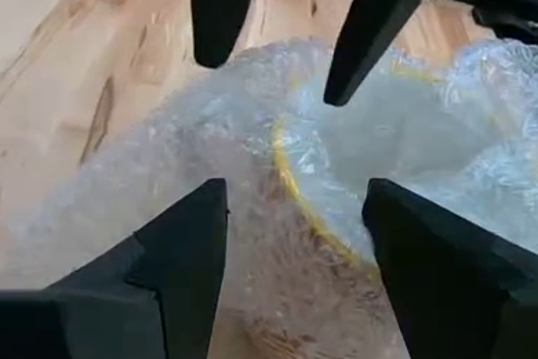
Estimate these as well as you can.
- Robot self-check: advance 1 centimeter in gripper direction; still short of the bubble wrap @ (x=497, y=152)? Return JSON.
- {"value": true}
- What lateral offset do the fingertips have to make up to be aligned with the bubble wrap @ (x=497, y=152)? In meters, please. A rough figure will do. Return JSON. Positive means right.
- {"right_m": 0.06}
